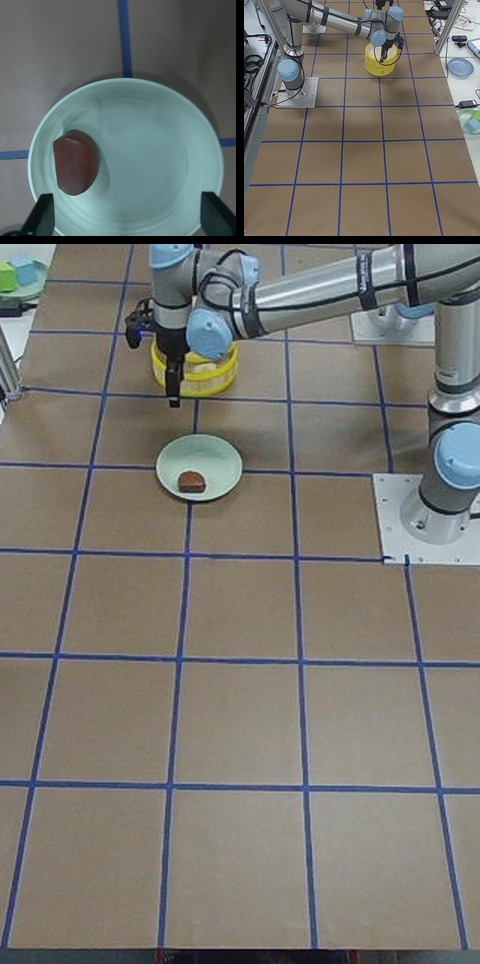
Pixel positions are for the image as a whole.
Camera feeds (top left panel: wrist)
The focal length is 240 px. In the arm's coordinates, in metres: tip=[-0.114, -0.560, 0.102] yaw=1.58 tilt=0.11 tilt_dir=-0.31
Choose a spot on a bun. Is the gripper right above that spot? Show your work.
Bun: at (75, 163)
Where the gripper would land: (121, 145)
Offset right in the picture ~ -0.044 m
Offset up in the picture ~ -0.004 m
Picture right, in the arm's axes = (cos(yaw), sin(yaw)) = (cos(1.58), sin(1.58)) = (-0.009, 1.000)
Picture up, in the arm's axes = (-sin(yaw), cos(yaw)) = (-1.000, -0.009)
Move = offset right * picture right + offset up * picture up = -0.044 * (-0.009, 1.000) + (-0.004) * (-1.000, -0.009) = (0.004, -0.044) m
Goal = tip + move = (-0.114, -0.560) + (0.004, -0.044) = (-0.110, -0.604) m
Length of the move = sqrt(0.004**2 + (-0.044)**2) = 0.044 m
Lined up (within 0.02 m)? 0.044 >= 0.02, so no
